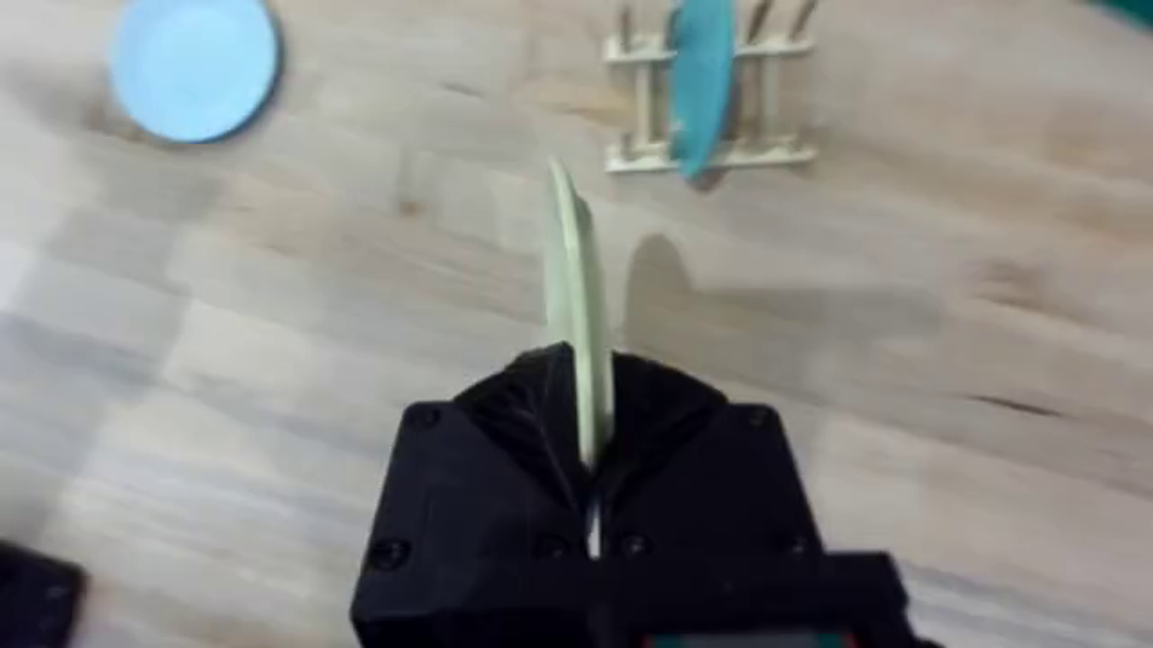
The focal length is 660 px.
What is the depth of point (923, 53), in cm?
41.0
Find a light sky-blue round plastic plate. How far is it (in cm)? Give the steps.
Location: (199, 45)
Opposite edges: (112, 71), (276, 71)
Size in the image = 276 − 112 = 164 px
Physical size ≈ 11.6 cm
Depth = focal length × physical size / size in the image = 660 × 11.6 / 164 = 46.7 cm
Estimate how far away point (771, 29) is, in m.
0.416
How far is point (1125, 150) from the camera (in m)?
0.401
